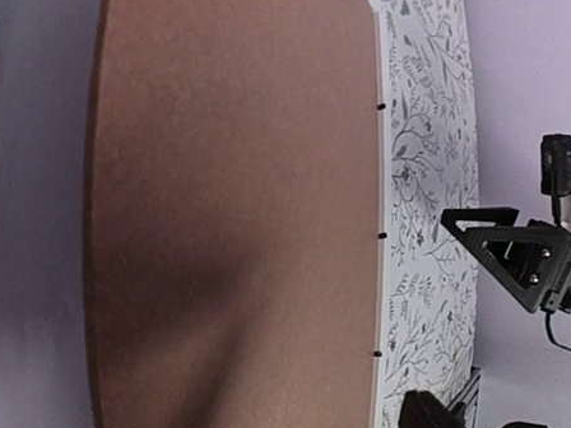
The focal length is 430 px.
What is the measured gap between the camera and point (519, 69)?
63.7 cm

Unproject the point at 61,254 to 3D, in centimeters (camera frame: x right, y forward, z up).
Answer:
(-8.8, 15.6, -1.7)

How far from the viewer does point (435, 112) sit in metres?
0.483

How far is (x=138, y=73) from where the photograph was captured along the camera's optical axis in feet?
0.233

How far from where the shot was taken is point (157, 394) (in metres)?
0.076

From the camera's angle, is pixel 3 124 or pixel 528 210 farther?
pixel 528 210

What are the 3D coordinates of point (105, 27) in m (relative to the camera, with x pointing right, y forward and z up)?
(-0.029, 0.062, 0.030)

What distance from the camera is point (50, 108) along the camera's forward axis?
0.150m

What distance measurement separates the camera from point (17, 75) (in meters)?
0.138

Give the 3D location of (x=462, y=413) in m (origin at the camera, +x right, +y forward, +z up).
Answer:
(0.277, 0.601, -0.318)

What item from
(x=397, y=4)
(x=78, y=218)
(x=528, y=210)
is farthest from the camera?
(x=528, y=210)

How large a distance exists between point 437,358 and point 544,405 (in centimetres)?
32.7

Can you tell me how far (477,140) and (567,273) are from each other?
45.1 centimetres

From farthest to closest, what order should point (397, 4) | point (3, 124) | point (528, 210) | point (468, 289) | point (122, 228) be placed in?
point (528, 210)
point (468, 289)
point (397, 4)
point (3, 124)
point (122, 228)

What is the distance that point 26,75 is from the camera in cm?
14.1

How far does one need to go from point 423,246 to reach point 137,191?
415 mm

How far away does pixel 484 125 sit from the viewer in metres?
0.681

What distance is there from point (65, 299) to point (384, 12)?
368mm

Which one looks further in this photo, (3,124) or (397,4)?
(397,4)

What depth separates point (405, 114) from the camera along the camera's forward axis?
41.1cm

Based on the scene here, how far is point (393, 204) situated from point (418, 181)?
0.227 feet

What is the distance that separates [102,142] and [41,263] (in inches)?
4.42

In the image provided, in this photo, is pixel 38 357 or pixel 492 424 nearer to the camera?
pixel 38 357
